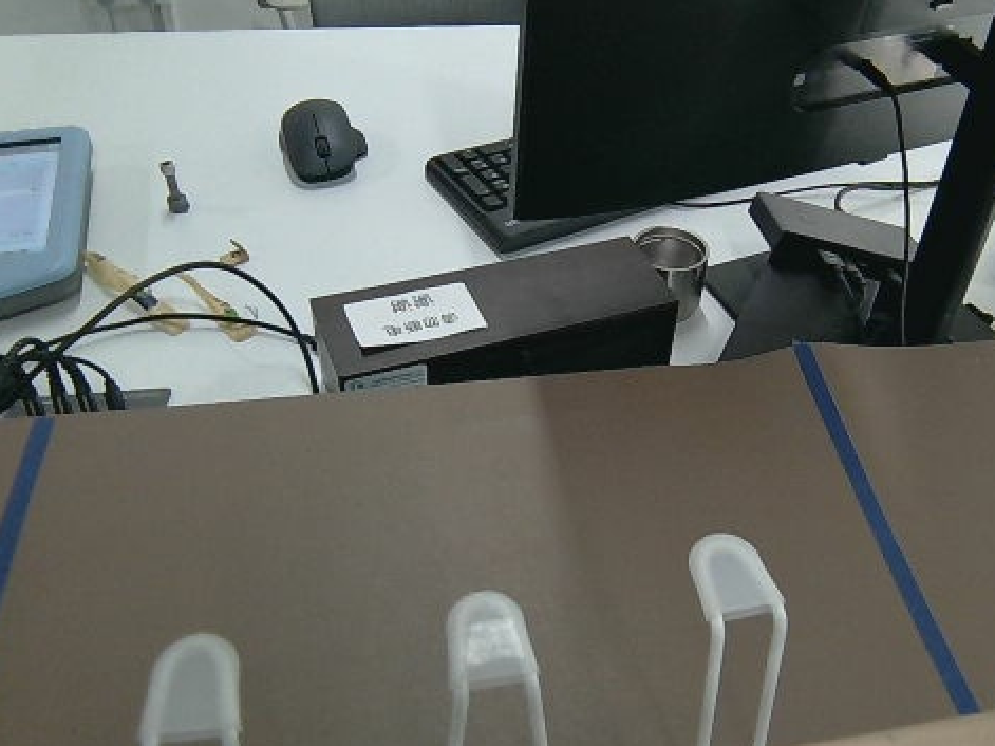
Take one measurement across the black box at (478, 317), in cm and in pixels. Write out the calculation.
Real span ≈ 23.0 cm
Edge pixels: (316, 333), (673, 298)
Span in the image = √((673 - 316)² + (333 - 298)²) = 359 px
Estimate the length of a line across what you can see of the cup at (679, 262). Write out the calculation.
Real span ≈ 6.2 cm
Edge pixels: (660, 226), (698, 297)
Span in the image = √((698 - 660)² + (297 - 226)²) = 81 px
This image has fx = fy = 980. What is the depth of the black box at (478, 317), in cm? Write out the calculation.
Distance from the camera = focal length · real span / span in the image = 980 · 23.0 / 359 = 62.8 cm
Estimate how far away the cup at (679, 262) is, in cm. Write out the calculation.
Distance from the camera = focal length · real span / span in the image = 980 · 6.2 / 81 = 75.0 cm
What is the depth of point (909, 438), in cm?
51.5
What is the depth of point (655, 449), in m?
0.498
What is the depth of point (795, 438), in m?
0.509
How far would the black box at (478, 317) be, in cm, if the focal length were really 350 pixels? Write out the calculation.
Distance from the camera = focal length · real span / span in the image = 350 · 23.0 / 359 = 22.4 cm
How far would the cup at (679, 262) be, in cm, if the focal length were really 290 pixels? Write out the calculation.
Distance from the camera = focal length · real span / span in the image = 290 · 6.2 / 81 = 22.2 cm
